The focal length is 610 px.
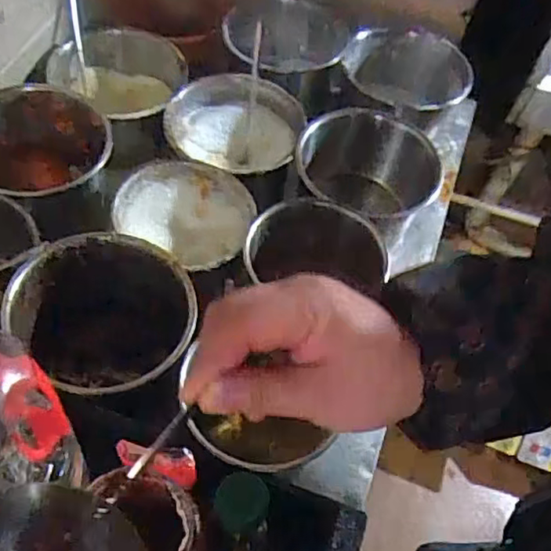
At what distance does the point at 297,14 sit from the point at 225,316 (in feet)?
2.238

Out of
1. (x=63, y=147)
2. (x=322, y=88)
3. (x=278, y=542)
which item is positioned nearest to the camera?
(x=278, y=542)

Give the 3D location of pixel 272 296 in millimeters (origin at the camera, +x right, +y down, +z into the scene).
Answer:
(-2, 11, 295)

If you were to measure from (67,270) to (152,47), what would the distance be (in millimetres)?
344

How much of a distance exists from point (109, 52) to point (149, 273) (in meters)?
0.334

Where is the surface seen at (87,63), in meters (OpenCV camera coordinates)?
(-0.237, -0.263, 0.783)

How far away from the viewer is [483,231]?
5.808 feet

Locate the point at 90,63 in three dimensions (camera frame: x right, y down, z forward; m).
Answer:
(-0.233, -0.263, 0.784)

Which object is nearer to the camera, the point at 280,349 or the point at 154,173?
the point at 280,349

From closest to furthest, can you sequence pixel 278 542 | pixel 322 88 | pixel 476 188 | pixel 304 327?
pixel 304 327 < pixel 278 542 < pixel 322 88 < pixel 476 188

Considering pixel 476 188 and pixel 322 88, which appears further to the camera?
pixel 476 188

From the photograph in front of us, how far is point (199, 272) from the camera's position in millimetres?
563

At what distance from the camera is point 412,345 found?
0.973 ft

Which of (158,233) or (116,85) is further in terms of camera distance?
(116,85)

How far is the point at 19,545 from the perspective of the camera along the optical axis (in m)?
0.307

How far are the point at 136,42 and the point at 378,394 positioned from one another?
2.033 ft

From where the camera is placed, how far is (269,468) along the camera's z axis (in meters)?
0.458

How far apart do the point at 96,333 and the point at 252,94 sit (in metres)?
0.348

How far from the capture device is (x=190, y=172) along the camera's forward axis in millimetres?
644

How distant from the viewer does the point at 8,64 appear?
65.5cm

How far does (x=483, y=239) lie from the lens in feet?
5.844

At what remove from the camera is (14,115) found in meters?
0.661

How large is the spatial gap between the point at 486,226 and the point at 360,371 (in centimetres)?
156.7
